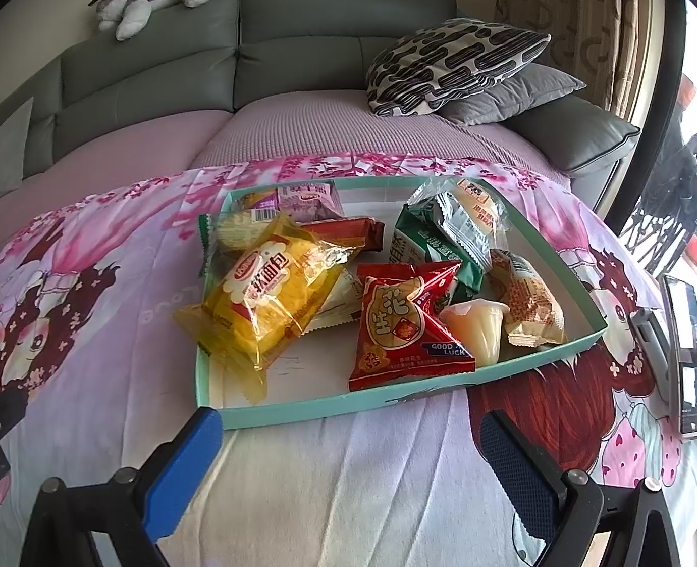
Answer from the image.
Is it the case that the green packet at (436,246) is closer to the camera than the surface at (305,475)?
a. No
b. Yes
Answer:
a. No
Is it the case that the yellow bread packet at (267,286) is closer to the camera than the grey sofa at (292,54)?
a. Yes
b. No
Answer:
a. Yes
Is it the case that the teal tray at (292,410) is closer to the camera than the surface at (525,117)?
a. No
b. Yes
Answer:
b. Yes
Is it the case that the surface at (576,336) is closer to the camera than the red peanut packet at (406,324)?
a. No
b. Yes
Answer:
a. No
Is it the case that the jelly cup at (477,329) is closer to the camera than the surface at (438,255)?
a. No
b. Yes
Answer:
b. Yes
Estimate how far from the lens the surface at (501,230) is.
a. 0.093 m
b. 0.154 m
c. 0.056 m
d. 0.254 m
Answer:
d. 0.254 m
